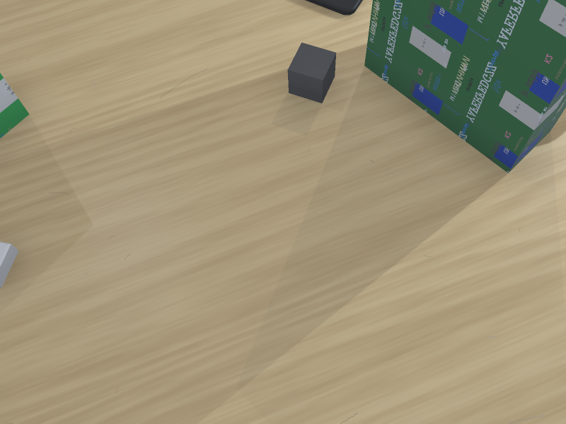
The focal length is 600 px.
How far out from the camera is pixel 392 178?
52.6cm

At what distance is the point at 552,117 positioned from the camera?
0.490 meters

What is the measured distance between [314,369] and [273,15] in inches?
14.13

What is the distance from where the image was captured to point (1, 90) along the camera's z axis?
20.80 inches

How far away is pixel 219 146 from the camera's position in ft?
1.796

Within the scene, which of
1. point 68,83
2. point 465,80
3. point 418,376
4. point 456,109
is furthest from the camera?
point 68,83

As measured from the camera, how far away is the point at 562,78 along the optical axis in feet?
1.343

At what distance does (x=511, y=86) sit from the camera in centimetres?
45.1

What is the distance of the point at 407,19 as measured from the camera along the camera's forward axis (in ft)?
1.606

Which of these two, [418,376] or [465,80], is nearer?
[418,376]

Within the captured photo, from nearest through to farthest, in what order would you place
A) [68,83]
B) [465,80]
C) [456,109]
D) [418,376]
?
[418,376]
[465,80]
[456,109]
[68,83]

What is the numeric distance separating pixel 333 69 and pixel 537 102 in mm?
191

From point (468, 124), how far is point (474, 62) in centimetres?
7.0

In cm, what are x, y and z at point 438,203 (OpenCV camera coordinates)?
(13.3, -0.7, 51.4)

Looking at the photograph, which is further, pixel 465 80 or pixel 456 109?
pixel 456 109

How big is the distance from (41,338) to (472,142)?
397 mm

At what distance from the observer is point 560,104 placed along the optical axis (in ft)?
1.565

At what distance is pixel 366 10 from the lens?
0.613 meters

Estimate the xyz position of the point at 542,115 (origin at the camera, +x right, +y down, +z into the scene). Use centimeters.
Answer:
(19.3, -7.2, 44.7)

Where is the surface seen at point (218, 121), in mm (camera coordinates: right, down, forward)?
(-60, -85, 560)

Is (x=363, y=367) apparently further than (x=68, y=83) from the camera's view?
No

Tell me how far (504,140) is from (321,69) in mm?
169

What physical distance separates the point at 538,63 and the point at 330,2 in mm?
256
